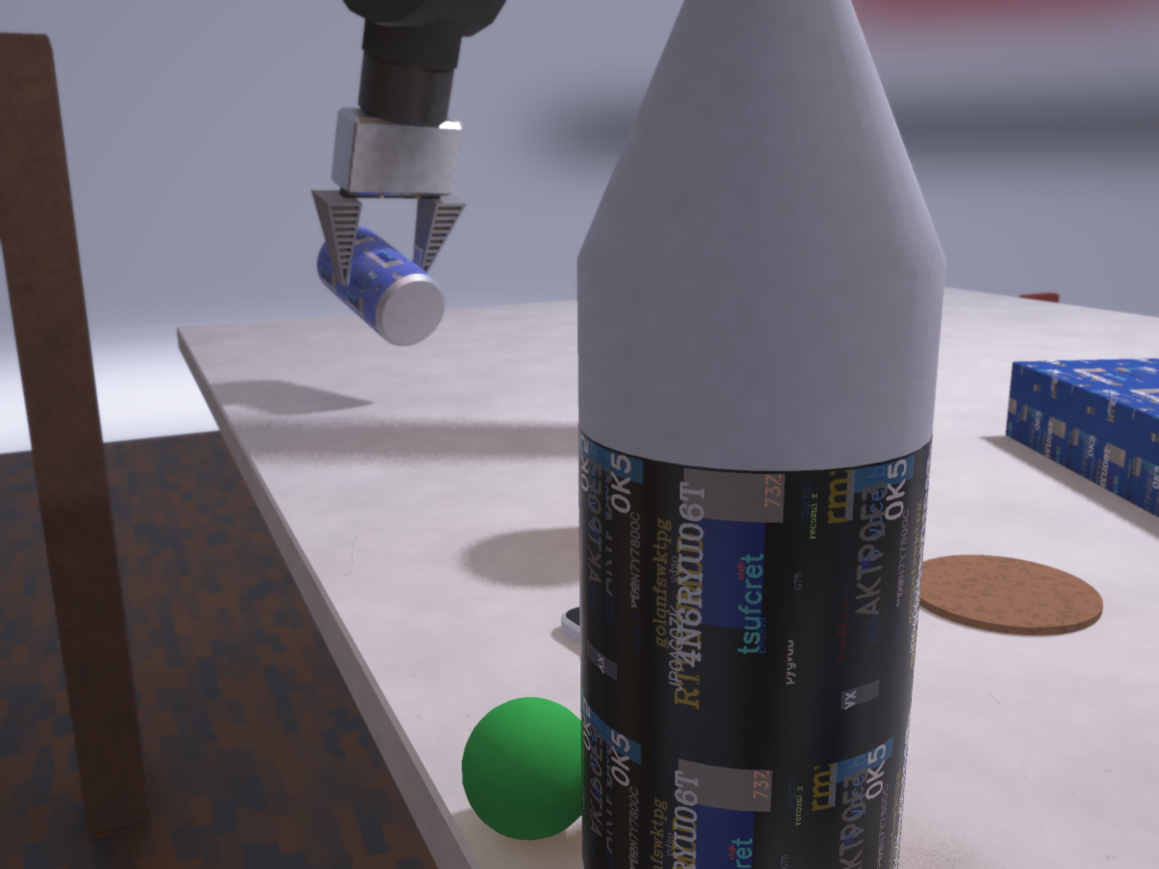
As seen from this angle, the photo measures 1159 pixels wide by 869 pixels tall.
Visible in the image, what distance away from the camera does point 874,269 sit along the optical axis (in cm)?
18.8

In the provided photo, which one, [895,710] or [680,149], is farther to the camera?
[895,710]

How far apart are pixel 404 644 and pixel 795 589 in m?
0.294

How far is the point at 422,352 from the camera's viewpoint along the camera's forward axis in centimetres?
116.3

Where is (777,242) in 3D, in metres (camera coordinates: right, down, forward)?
(0.035, -0.034, 0.185)

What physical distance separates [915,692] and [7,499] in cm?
381.6

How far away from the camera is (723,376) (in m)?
0.191

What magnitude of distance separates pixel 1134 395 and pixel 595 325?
57.7 centimetres

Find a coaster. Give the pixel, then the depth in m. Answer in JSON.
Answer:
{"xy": [1007, 595], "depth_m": 0.497}

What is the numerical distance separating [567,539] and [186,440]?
4090 millimetres

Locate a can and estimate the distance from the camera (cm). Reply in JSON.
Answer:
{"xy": [386, 290], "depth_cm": 85.2}

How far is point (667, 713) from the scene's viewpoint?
212 millimetres

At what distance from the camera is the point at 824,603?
0.201m

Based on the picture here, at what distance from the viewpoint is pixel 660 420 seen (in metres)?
0.198

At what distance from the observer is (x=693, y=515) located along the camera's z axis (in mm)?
199

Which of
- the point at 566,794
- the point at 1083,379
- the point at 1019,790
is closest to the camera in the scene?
the point at 566,794

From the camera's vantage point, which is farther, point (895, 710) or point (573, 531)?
point (573, 531)

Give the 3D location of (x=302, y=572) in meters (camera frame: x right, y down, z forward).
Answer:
(-0.151, 0.075, 0.571)

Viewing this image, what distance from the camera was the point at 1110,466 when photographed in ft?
2.162
